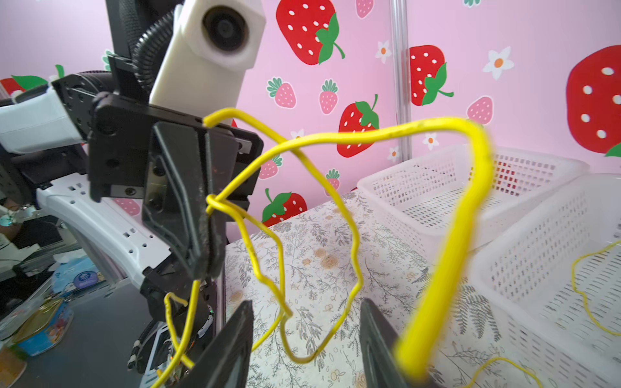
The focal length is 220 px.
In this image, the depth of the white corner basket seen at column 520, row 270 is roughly 30.0 centimetres.
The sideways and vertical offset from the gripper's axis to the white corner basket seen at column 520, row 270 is 29.9 centimetres to the right and 14.2 centimetres down.
